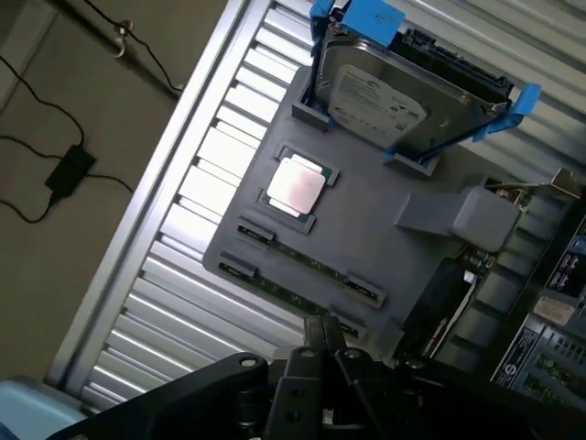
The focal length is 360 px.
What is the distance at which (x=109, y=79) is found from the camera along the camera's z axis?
1170 millimetres

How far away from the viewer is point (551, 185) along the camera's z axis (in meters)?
0.21

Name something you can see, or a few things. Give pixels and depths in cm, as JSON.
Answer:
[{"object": "gray tray", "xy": [366, 210], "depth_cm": 32.7}, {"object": "ram", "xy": [307, 260], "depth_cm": 32.9}, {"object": "processor", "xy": [296, 186], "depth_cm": 31.4}]

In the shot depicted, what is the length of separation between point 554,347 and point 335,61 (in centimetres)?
28.9

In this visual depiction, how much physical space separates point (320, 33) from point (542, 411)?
18.4 centimetres

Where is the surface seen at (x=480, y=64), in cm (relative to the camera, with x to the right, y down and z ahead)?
(17.3, -14.6, 32.7)

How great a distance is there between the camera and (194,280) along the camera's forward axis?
0.34m

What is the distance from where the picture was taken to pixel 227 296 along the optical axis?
0.34 m

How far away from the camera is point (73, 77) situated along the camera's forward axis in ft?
3.85

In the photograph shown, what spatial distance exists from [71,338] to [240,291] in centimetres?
16.8

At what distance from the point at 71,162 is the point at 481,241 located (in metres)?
1.31

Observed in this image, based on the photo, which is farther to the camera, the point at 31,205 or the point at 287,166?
the point at 31,205

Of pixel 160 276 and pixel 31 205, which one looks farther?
pixel 31 205

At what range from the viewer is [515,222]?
0.19 meters

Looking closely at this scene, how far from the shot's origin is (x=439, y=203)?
24.6 cm

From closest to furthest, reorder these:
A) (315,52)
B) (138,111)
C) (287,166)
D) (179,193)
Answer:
(315,52), (287,166), (179,193), (138,111)

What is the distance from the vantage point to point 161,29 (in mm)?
1138

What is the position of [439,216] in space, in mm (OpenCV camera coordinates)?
(94, -5, 231)
